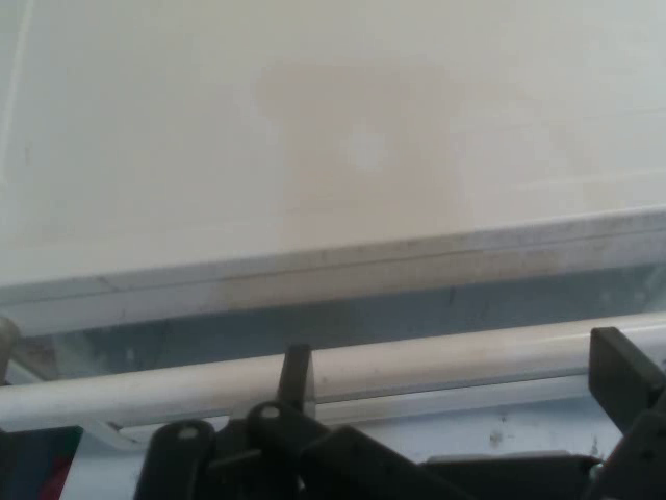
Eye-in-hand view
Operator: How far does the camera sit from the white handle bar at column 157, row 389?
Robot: 10.5 in
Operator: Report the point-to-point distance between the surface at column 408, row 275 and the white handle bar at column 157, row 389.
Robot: 4.9 in
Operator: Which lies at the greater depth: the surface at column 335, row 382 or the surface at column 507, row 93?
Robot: the surface at column 507, row 93
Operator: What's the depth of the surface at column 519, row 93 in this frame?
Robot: 12.3 in
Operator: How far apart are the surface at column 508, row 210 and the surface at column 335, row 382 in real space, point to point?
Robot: 4.2 in
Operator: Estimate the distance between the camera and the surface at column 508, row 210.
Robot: 11.0 in
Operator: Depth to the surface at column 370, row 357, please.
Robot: 10.6 in
